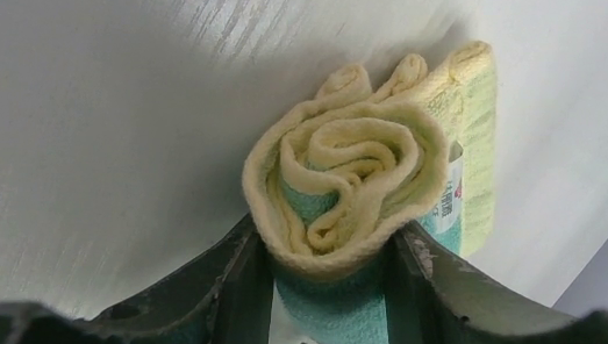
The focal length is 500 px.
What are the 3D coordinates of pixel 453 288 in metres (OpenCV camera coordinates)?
(0.025, 0.019, 0.082)

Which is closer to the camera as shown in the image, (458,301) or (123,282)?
(458,301)

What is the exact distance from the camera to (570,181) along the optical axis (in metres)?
0.350

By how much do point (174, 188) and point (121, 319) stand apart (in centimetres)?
5.6

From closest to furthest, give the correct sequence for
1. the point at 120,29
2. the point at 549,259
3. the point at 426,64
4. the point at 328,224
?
the point at 120,29, the point at 328,224, the point at 426,64, the point at 549,259

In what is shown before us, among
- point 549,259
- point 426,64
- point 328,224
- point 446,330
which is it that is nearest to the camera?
point 446,330

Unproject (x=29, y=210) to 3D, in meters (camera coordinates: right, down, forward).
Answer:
(-0.055, 0.008, 0.104)

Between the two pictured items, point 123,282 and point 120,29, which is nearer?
point 120,29

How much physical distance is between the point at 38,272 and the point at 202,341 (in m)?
0.069

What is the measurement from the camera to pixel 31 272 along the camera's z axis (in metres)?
0.113

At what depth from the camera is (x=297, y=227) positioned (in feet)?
0.403

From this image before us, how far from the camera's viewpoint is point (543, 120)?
247 mm

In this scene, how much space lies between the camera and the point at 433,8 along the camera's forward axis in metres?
0.142

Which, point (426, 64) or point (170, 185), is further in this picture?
point (426, 64)

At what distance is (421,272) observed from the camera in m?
0.089

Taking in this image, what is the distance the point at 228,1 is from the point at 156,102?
0.084 ft

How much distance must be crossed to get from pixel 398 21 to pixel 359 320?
0.081 m

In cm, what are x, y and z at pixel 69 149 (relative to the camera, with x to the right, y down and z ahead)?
(-4.6, -0.5, 10.0)

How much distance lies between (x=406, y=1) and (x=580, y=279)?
709 millimetres

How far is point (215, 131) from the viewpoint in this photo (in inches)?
4.73

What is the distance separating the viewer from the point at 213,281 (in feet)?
0.285

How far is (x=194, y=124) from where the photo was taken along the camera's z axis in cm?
11.5

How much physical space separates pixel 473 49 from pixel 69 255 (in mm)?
124
